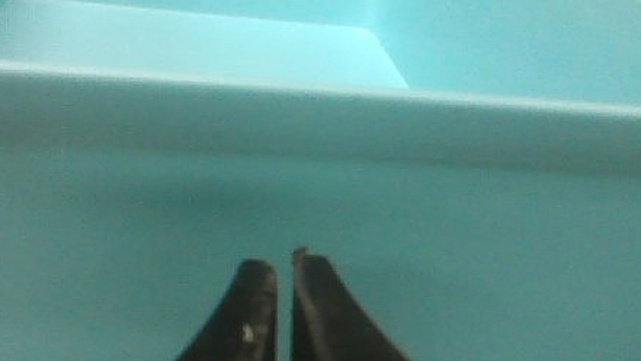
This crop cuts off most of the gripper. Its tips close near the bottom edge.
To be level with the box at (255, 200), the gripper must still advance 1.3in.
